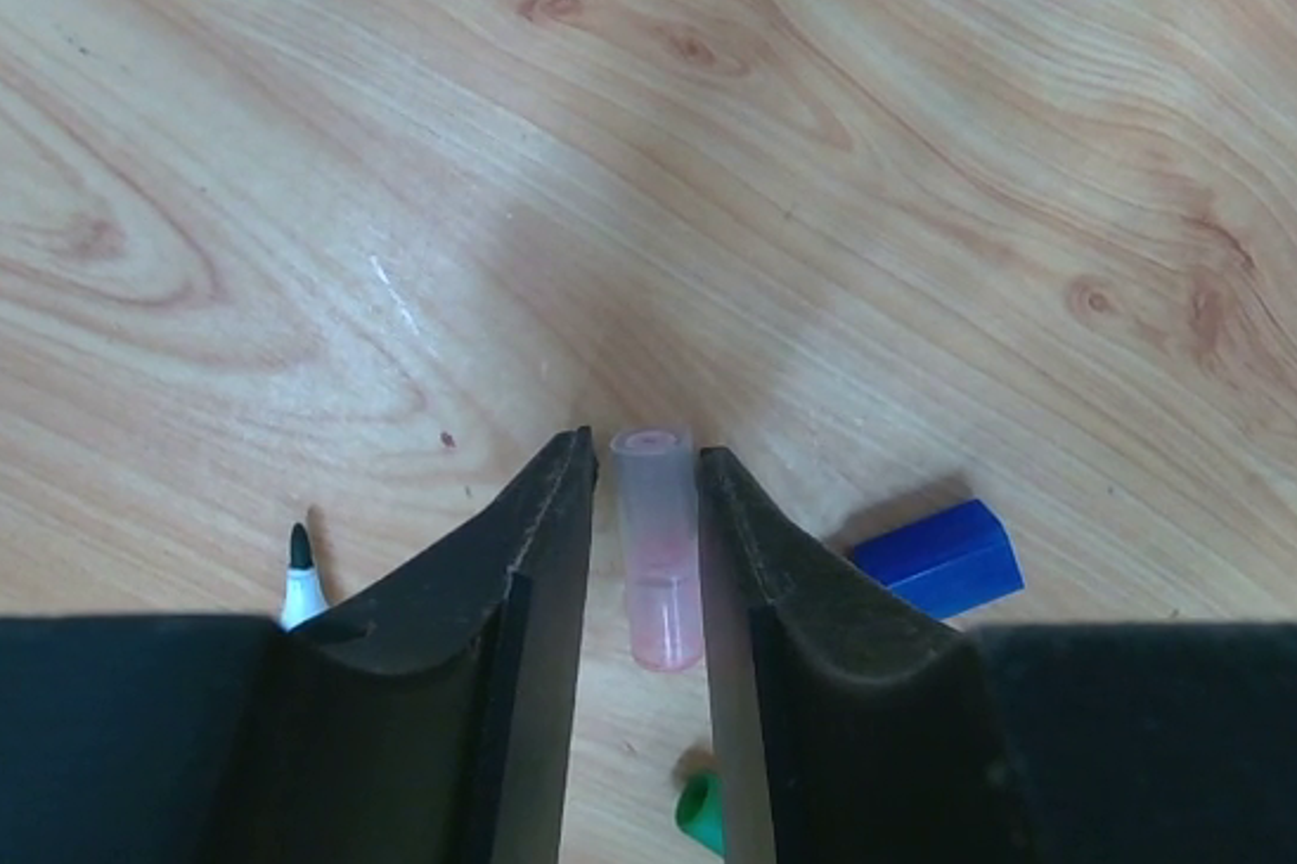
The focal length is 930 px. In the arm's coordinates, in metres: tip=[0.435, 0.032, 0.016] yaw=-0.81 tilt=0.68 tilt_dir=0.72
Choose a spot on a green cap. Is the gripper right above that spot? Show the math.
Green cap: pixel (697, 808)
Going straight down, the gripper lands at: (637, 457)
Error right in the image ≈ 0.012 m
Error up in the image ≈ -0.064 m
Image right, in the arm's axes = (cos(yaw), sin(yaw)) = (cos(-0.81), sin(-0.81)) = (0.689, -0.724)
Image up, in the arm's axes = (-sin(yaw), cos(yaw)) = (0.724, 0.689)
Move = error right * image right + error up * image up = 0.012 * (0.689, -0.724) + (-0.064) * (0.724, 0.689) = (-0.038, -0.053) m
Target = tip + move = (0.435, 0.032) + (-0.038, -0.053) = (0.397, -0.021) m
Distance to move = sqrt((-0.038)^2 + (-0.053)^2) = 0.065 m
Lined up (within 0.02 m)? 0.065 >= 0.02, so no
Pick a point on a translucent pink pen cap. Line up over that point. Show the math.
Translucent pink pen cap: pixel (656, 547)
Going straight down, the gripper lands at: (637, 457)
Error right in the image ≈ 0.004 m
Error up in the image ≈ -0.016 m
Image right, in the arm's axes = (cos(yaw), sin(yaw)) = (cos(-0.81), sin(-0.81)) = (0.689, -0.724)
Image up, in the arm's axes = (-sin(yaw), cos(yaw)) = (0.724, 0.689)
Move = error right * image right + error up * image up = 0.004 * (0.689, -0.724) + (-0.016) * (0.724, 0.689) = (-0.009, -0.014) m
Target = tip + move = (0.435, 0.032) + (-0.009, -0.014) = (0.426, 0.018) m
Distance to move = sqrt((-0.009)^2 + (-0.014)^2) = 0.017 m
Lined up before the move (within 0.02 m)? 0.017 < 0.02, so yes
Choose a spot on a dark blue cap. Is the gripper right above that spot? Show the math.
Dark blue cap: pixel (936, 559)
Going straight down, the gripper lands at: (637, 457)
Error right in the image ≈ 0.047 m
Error up in the image ≈ -0.014 m
Image right, in the arm's axes = (cos(yaw), sin(yaw)) = (cos(-0.81), sin(-0.81)) = (0.689, -0.724)
Image up, in the arm's axes = (-sin(yaw), cos(yaw)) = (0.724, 0.689)
Move = error right * image right + error up * image up = 0.047 * (0.689, -0.724) + (-0.014) * (0.724, 0.689) = (0.022, -0.044) m
Target = tip + move = (0.435, 0.032) + (0.022, -0.044) = (0.457, -0.012) m
Distance to move = sqrt(0.022^2 + (-0.044)^2) = 0.049 m
Lined up (within 0.02 m)? 0.049 >= 0.02, so no
